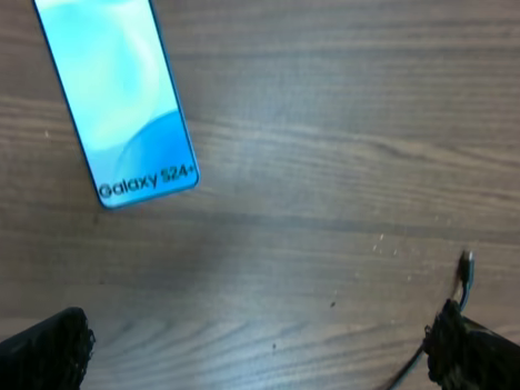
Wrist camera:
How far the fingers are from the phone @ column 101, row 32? It measures 0.235 m.
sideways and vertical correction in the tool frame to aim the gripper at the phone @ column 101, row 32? Go 0.111 m left and 0.067 m up.
